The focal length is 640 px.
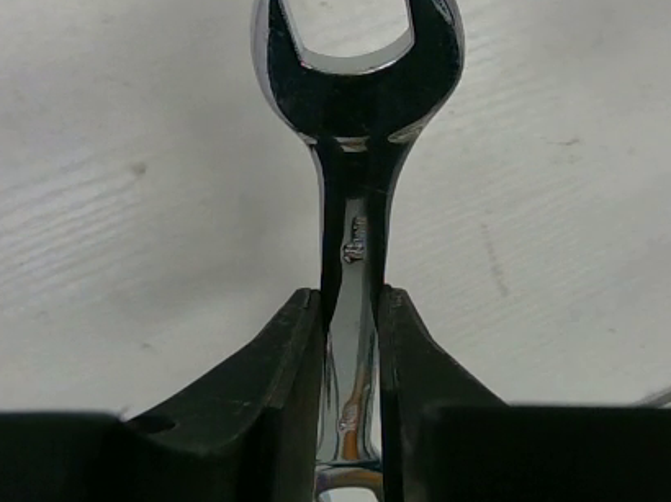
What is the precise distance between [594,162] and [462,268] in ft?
0.180

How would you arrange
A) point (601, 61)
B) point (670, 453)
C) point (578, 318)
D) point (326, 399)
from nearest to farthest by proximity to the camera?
point (670, 453), point (326, 399), point (601, 61), point (578, 318)

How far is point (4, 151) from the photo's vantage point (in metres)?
0.170

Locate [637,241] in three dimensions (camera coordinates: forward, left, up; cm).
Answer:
(21.6, -10.5, 0.3)

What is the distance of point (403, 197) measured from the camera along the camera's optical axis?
0.194m

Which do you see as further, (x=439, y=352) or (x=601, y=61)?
(x=601, y=61)

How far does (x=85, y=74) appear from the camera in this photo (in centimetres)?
16.5

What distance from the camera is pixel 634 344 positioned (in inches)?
9.25

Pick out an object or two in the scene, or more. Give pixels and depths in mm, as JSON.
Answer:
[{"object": "slim silver wrench", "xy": [357, 77], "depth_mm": 109}]

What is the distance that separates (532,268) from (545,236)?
0.040 feet

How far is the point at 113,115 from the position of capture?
170mm

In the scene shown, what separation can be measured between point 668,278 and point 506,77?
0.102 m

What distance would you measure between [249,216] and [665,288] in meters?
0.152

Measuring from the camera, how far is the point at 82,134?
0.171m

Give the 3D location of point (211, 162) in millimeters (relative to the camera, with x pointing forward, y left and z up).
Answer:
(180, 34, 25)

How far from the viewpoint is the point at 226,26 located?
16.6cm

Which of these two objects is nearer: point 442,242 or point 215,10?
point 215,10

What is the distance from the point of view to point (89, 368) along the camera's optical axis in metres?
0.200
